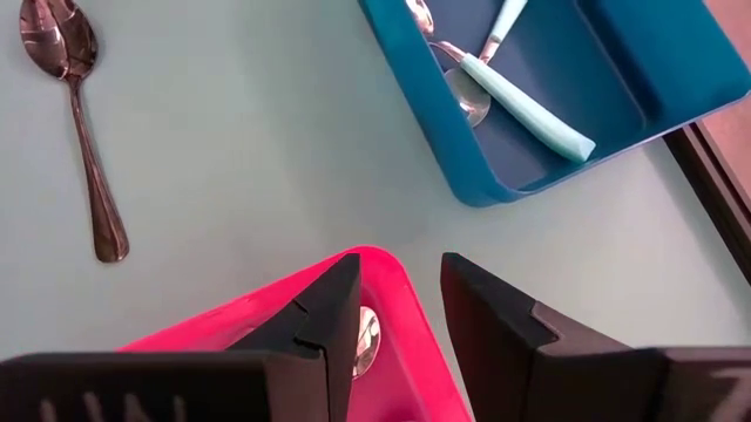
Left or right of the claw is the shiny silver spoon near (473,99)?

Right, that's it.

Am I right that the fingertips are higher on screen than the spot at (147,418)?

Yes.

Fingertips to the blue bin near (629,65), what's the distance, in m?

About 0.291 m.

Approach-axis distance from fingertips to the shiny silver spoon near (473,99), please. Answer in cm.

Still 18.4 cm.

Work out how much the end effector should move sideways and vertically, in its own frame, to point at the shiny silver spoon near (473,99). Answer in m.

Move the gripper 0.059 m right and 0.038 m up.

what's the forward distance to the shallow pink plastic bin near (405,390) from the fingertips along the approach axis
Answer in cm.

About 7.5 cm, forward only.

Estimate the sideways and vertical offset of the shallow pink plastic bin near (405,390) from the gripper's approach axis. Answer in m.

Move 0.008 m right and 0.116 m down.

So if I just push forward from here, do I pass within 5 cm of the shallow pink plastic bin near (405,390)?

no

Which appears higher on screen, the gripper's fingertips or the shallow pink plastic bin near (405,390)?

In the camera image, the gripper's fingertips appear higher than the shallow pink plastic bin near (405,390).

